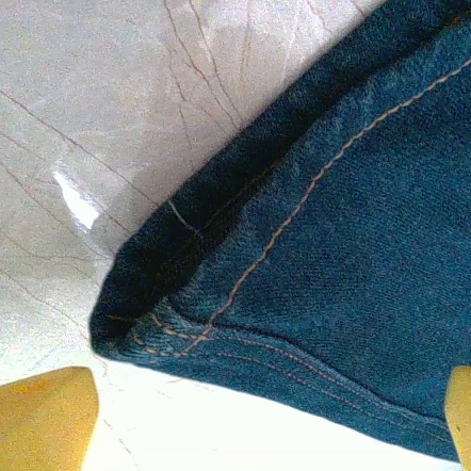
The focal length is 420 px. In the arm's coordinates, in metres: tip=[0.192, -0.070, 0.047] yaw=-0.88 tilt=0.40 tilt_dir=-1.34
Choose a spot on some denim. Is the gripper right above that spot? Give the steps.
Denim: pixel (405, 224)
Spot straight below the gripper: (237, 312)
Gap right in the image ≈ 0.051 m
Gap up in the image ≈ 0.015 m
Image right, in the arm's axes = (cos(yaw), sin(yaw)) = (cos(-0.88), sin(-0.88)) = (0.637, -0.771)
Image up, in the arm's axes = (-sin(yaw), cos(yaw)) = (0.771, 0.637)
Move = gap right · image right + gap up · image up = 0.051 · (0.637, -0.771) + 0.015 · (0.771, 0.637) = (0.044, -0.030) m
New position = tip + move = (0.192, -0.070) + (0.044, -0.030) = (0.236, -0.100) m
Distance to move = √(0.044² + (-0.030)²) = 0.053 m
Lined up (within 0.02 m)? 0.053 ≥ 0.02, so no
